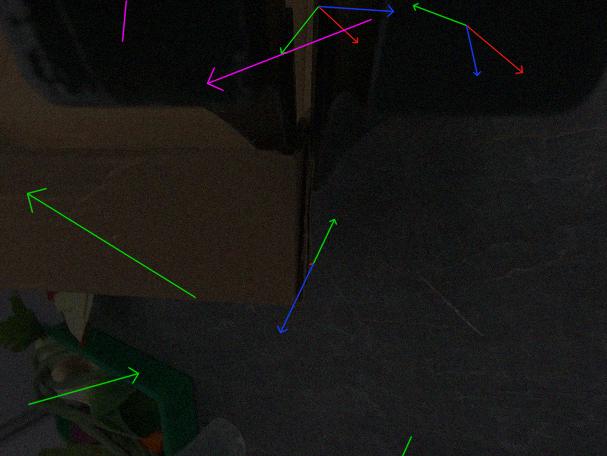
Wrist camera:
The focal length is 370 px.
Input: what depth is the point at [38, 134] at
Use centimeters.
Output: ~19.6 centimeters
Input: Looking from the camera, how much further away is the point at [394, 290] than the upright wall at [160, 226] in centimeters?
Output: ~22.1 centimeters
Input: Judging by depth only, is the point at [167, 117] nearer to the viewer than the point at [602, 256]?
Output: Yes
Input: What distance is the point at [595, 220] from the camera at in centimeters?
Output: ~23.7 centimeters
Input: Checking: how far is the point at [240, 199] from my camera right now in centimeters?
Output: ~10.0 centimeters
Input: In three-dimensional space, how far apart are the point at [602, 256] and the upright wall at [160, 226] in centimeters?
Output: ~27.2 centimeters
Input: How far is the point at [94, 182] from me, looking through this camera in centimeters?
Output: ~10.0 centimeters
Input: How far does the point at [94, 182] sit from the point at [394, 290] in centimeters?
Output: ~27.4 centimeters
